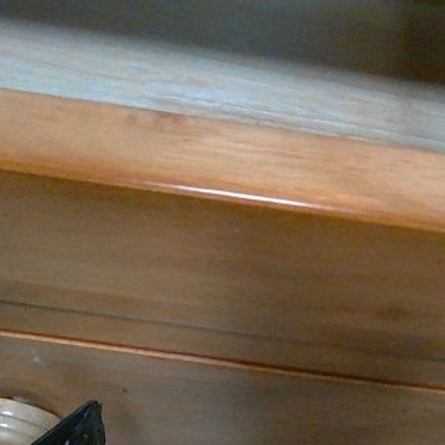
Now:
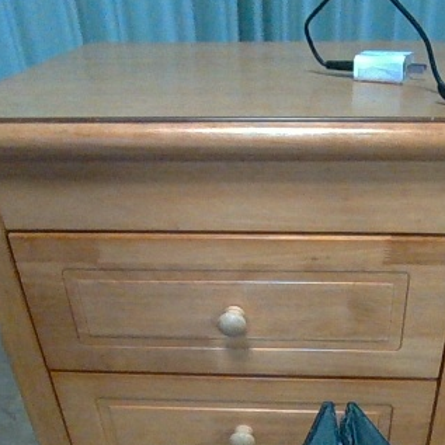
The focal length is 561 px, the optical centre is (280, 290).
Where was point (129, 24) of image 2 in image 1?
out of view
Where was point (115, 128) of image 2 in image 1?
out of view
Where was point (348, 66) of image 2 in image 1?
out of view
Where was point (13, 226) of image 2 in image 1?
out of view
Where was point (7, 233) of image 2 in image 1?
out of view
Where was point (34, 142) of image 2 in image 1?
out of view
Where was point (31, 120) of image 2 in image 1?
out of view
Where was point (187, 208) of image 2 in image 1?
out of view
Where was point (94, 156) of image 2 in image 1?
out of view
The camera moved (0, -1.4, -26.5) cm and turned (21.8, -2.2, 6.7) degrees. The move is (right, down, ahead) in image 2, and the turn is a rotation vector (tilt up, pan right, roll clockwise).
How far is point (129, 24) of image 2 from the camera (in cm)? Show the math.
In image 1: out of view, so can't triangulate
Depth by eye ≈ 125.7 cm
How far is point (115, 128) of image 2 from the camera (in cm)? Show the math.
In image 1: out of view, so can't triangulate
Depth by eye ≈ 40.5 cm
